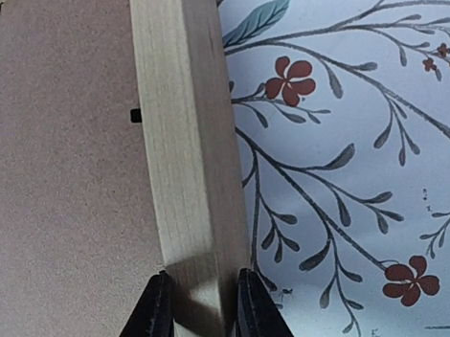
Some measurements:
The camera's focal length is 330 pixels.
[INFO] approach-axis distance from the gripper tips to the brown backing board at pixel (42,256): 4.1 cm
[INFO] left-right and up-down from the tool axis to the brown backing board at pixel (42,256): left by 8.4 cm, then down by 3.9 cm
